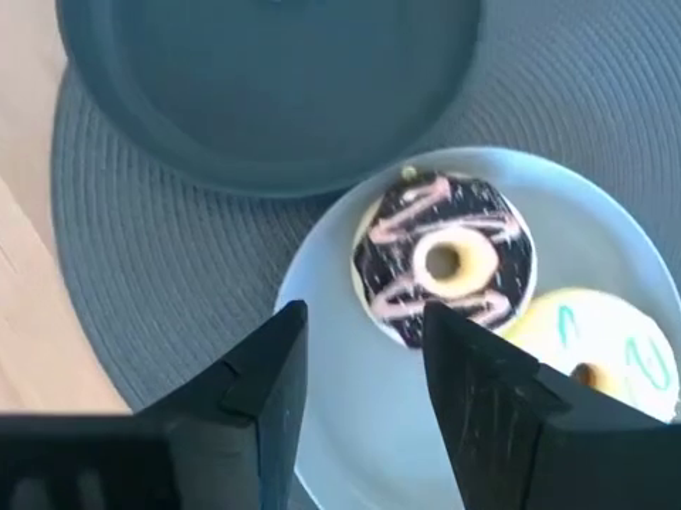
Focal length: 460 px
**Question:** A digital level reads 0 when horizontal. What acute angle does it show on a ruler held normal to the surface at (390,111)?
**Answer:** Roughly 68 degrees

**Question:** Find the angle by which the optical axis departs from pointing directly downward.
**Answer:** Roughly 7 degrees

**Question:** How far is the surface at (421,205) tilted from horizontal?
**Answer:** Roughly 3 degrees

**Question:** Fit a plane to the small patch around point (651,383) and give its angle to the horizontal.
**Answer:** Roughly 2 degrees

